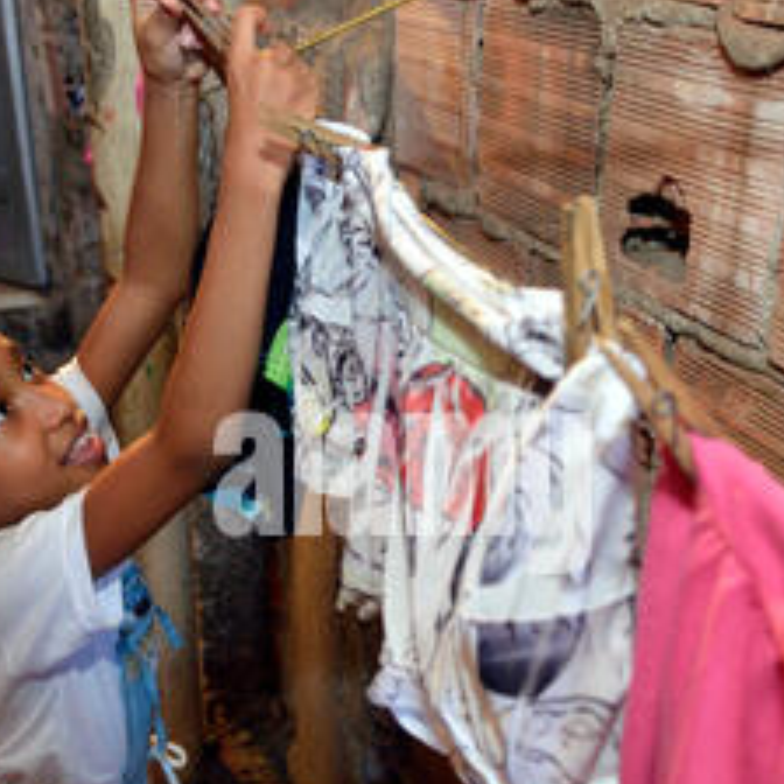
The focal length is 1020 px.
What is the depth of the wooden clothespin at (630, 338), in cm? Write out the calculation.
Edges: (565, 215), (695, 475)
Physical size ≈ 18.6 cm
Size in the image = sqrt((695 - 565)^2 + (475 - 215)^2) = 291 px
Depth = focal length * physical size / size in the image = 1020 * 18.6 / 291 = 65.2 cm
